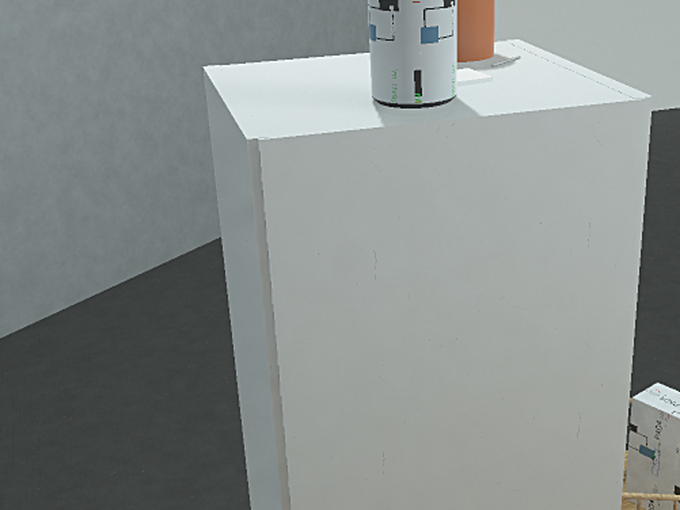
[request] Which one is more in the foreground, the can at (413, 34) or point (493, 484)?
[reply] the can at (413, 34)
[request] Check which of point (534, 465) and the box at (671, 450) is farther from the camera.
[reply] the box at (671, 450)
[request] Say the depth of point (539, 64).
[reply] 981mm
